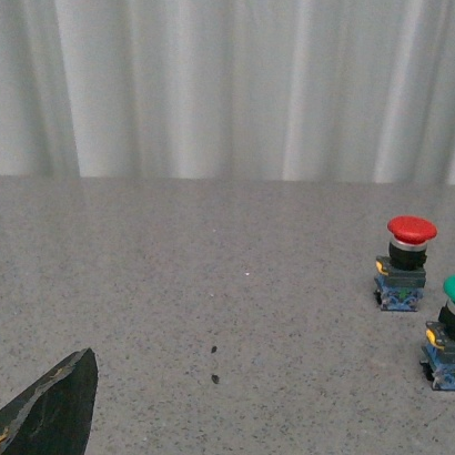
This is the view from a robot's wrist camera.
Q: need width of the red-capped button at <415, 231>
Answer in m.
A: 0.036 m
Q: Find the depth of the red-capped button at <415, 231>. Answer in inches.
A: 13.8 in
